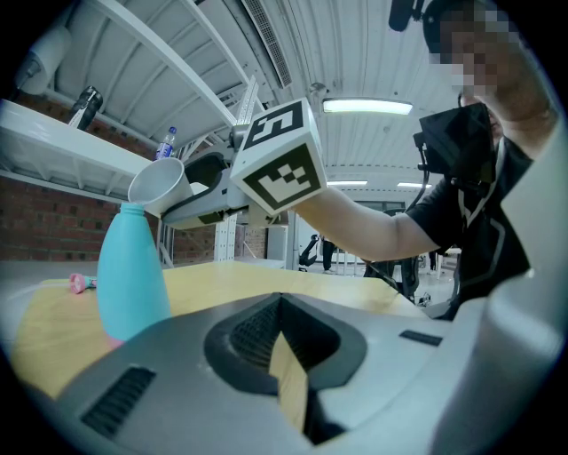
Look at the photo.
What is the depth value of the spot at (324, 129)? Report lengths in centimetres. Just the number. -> 204.4
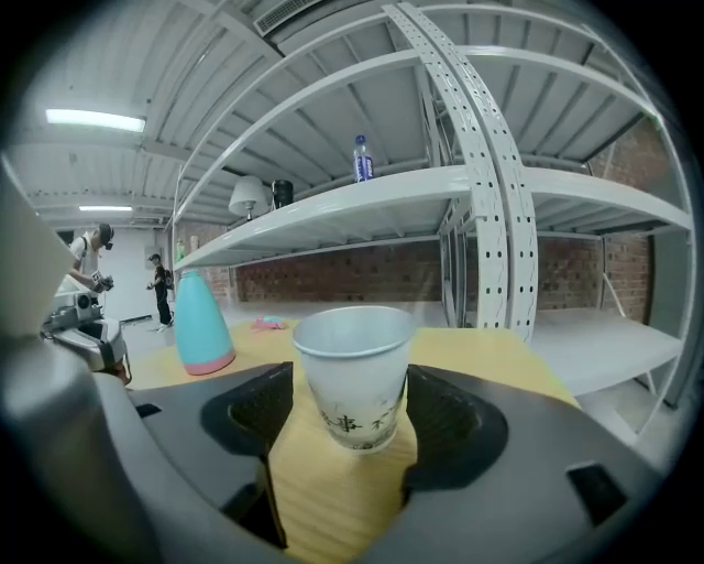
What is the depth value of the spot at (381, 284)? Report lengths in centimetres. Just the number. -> 96.1
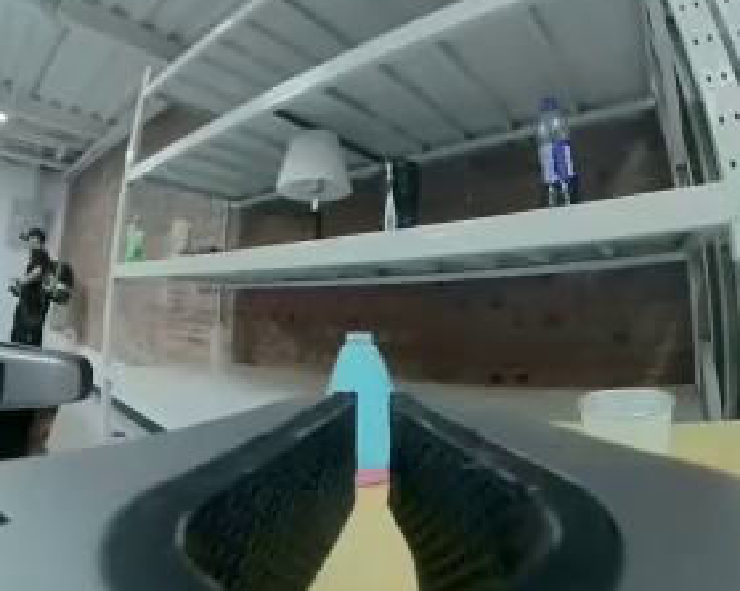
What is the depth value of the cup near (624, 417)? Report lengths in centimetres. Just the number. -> 28.5
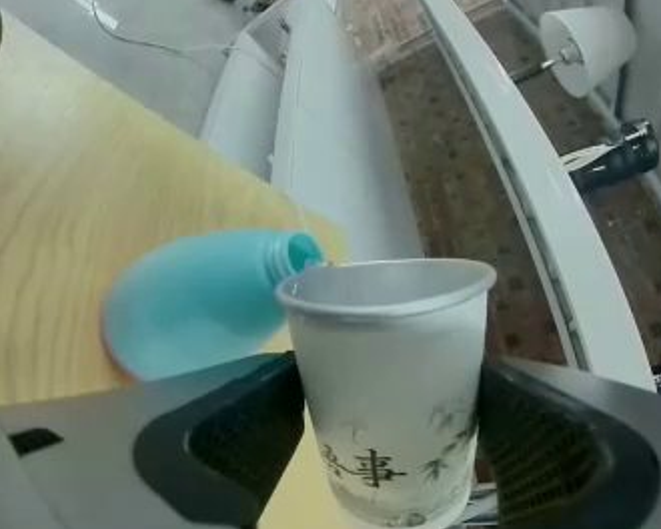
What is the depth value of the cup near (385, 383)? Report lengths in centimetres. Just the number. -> 6.9
